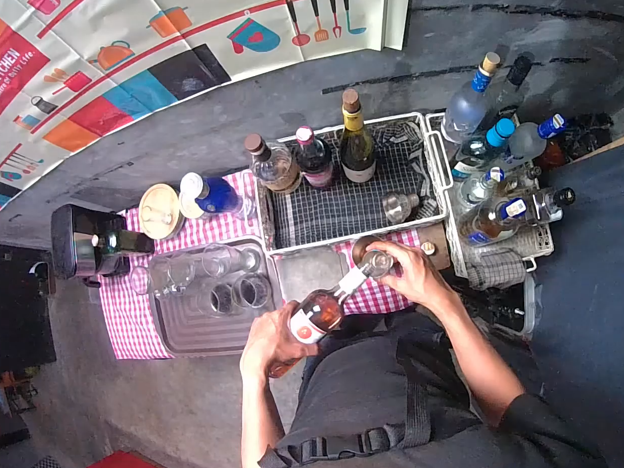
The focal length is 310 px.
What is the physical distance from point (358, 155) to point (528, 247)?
0.49 meters

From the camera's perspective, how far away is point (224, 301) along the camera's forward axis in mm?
797

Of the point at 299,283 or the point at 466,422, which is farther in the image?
the point at 299,283

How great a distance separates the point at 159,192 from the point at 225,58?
0.56 m

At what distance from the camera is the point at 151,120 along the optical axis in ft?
1.70

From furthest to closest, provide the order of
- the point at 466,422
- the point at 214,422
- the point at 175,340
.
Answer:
the point at 214,422, the point at 175,340, the point at 466,422

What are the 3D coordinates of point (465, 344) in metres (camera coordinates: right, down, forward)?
(0.228, 0.177, 0.416)

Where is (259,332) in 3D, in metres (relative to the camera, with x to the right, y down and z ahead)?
(-0.091, 0.163, 0.496)

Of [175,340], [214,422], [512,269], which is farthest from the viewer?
[214,422]

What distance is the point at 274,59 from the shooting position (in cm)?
42.2

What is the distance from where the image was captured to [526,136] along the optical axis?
0.45 metres

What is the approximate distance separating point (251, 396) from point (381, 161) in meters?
0.58

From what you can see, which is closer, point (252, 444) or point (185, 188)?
point (252, 444)

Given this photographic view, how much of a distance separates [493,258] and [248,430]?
0.59 m

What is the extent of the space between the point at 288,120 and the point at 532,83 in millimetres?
593

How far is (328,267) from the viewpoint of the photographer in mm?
723

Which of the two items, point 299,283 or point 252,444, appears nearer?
point 252,444

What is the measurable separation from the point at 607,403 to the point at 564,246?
1.431 ft

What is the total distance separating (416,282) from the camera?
0.46 meters

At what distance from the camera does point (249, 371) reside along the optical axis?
1.485 ft

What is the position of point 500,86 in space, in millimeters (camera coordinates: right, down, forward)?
(362, -294, 479)

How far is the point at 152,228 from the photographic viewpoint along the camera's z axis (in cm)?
83.0

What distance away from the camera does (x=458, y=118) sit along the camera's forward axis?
1.714ft
